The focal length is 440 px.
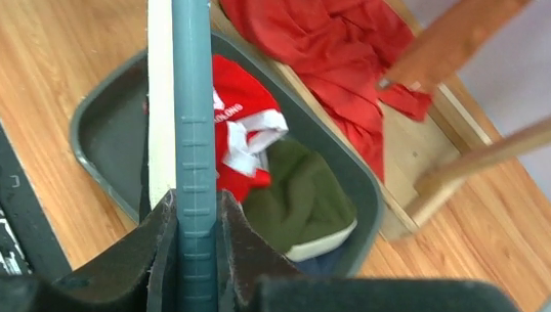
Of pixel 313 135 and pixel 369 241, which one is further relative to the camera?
pixel 313 135

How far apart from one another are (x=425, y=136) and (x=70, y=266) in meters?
0.55

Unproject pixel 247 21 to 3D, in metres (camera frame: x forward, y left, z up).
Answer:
(0.530, 0.035, 0.163)

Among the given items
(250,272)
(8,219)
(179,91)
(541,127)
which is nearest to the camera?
(250,272)

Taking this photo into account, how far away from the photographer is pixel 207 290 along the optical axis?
0.12 m

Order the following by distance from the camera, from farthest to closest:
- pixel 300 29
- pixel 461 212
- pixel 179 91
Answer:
pixel 461 212, pixel 300 29, pixel 179 91

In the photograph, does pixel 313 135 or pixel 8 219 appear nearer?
pixel 8 219

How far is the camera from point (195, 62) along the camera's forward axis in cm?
11.6

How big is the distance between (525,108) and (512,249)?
0.747 feet

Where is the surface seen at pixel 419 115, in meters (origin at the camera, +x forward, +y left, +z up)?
(0.721, -0.222, 0.065)

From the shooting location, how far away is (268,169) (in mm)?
545

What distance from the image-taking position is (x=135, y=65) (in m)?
0.50

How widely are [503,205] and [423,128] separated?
0.18 meters

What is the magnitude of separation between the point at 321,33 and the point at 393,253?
0.33 metres

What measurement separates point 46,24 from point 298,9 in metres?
0.34

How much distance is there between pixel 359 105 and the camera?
65.4cm

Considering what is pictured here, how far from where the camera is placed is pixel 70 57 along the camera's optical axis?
1.737ft

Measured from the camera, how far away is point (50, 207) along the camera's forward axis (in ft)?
1.51

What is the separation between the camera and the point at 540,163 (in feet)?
2.58

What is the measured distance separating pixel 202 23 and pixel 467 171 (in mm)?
550

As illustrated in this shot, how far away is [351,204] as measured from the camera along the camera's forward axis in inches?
21.62

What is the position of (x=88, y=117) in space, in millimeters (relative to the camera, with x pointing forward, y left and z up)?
(469, 209, 43)

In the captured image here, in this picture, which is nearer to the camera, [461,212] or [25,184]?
[25,184]
